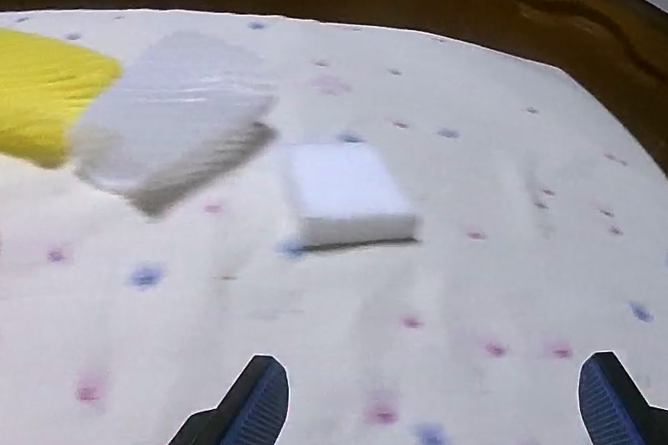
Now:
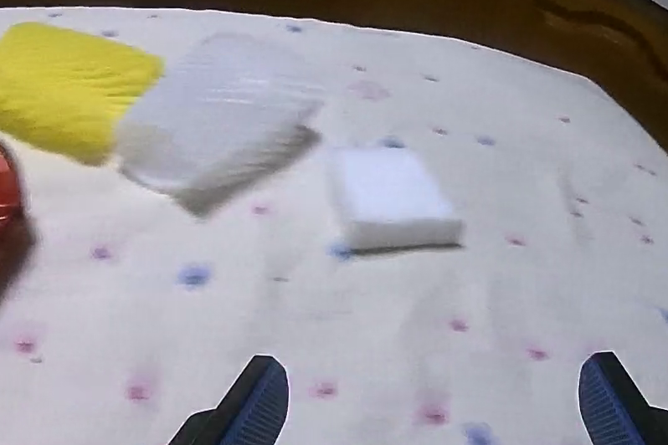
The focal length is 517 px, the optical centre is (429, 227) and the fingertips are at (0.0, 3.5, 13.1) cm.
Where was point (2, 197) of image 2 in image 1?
out of view
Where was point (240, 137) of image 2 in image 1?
[194, 136]
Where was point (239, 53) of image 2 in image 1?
[197, 52]
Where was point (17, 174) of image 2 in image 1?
out of view
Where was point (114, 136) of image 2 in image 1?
[69, 139]
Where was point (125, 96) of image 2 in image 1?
[82, 98]
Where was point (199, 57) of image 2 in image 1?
[157, 57]
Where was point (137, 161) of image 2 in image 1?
[92, 163]
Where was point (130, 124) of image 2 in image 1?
[85, 126]
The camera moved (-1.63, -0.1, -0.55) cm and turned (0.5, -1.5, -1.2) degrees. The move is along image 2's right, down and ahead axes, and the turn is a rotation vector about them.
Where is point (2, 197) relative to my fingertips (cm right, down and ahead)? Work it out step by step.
Match in image 1: out of view, so can't triangulate
Depth ~ 16.1 cm
Right of the camera ~ -17.8 cm
Down from the camera ~ -1.2 cm
Offset = (right, down, depth) - fingertips = (-17.8, -1.2, 16.1) - (0.0, 3.5, 13.1) = (-17.8, -4.7, 3.0) cm
If I closed now, would that point be between the fingertips? no
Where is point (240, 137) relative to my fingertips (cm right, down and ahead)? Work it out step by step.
Match in image 1: (194, 136)
Lens distortion: too large to triangulate
Depth ~ 24.2 cm
Right of the camera ~ -9.4 cm
Down from the camera ~ -4.5 cm
Offset = (right, down, depth) - fingertips = (-9.4, -4.5, 24.2) - (0.0, 3.5, 13.1) = (-9.4, -8.0, 11.1) cm
If I closed now, would that point be between the fingertips? no
